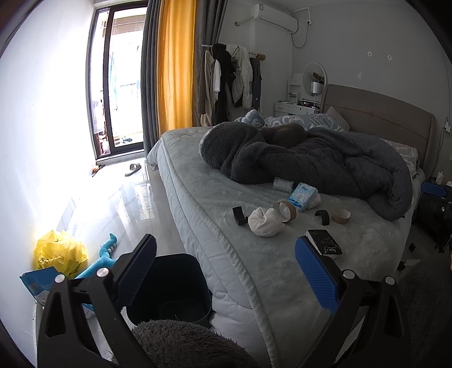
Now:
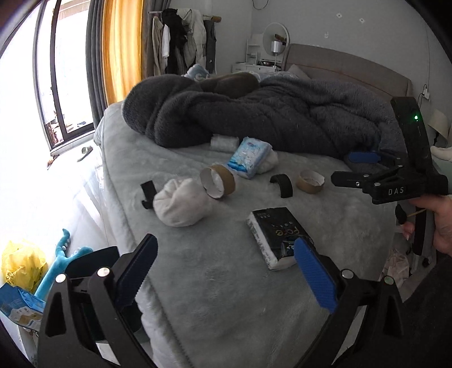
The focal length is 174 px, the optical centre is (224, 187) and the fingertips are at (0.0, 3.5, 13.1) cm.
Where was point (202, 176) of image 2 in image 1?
[275, 207]
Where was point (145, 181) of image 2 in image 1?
[234, 206]
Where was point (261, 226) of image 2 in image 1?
[313, 238]
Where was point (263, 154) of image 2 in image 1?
[311, 195]
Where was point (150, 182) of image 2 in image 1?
[239, 207]
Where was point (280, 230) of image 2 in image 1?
[323, 240]
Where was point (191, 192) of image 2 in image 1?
[275, 216]
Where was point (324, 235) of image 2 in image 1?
[347, 249]
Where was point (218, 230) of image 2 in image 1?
[286, 241]
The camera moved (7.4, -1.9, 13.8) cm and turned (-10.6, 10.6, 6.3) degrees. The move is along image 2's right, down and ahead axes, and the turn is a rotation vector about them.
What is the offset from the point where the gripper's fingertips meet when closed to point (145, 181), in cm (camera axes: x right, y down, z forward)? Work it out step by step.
Match in image 1: (234, 206)
Lens distortion: too large to triangulate
Depth ≈ 27.4 cm
Right of the camera ≈ -13.5 cm
Down from the camera ≈ -1.1 cm
From the fingertips = (right, down, depth) - fingertips = (-13.5, -1.1, 27.4) - (0.0, 3.5, 13.1) = (-13.5, -4.6, 14.3) cm
Between the fingers? no
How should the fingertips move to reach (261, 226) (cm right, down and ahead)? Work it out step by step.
Match in image 1: (313, 238)
Lens distortion: too large to triangulate
Depth ≈ 17.8 cm
Right of the camera ≈ 3.9 cm
Down from the camera ≈ 4.1 cm
From the fingertips = (right, down, depth) - fingertips = (3.9, 4.1, 17.8) - (0.0, 3.5, 13.1) = (3.9, 0.6, 4.7) cm
Between the fingers? no
